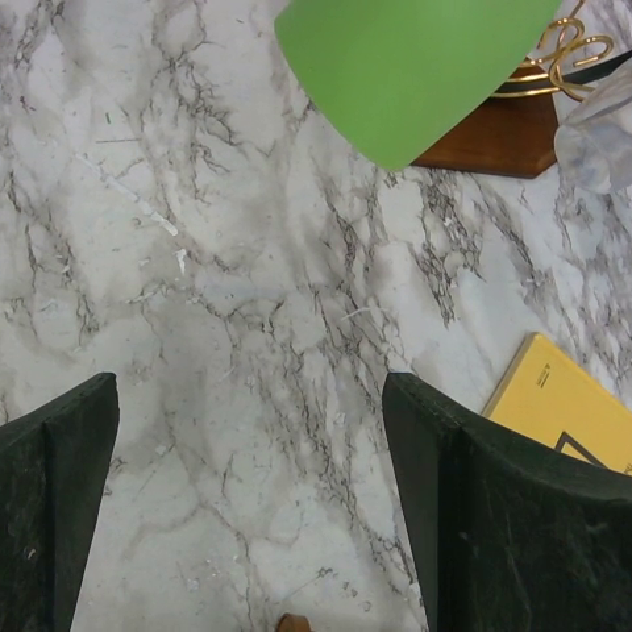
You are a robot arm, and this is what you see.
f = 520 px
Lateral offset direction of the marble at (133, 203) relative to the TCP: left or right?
Left.

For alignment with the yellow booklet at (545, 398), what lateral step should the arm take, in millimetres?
Right 216 millimetres.

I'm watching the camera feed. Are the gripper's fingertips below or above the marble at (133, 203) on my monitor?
Below.

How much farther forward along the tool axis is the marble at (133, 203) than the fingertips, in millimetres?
215 millimetres.

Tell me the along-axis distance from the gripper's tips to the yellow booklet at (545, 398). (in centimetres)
11.9 centimetres.

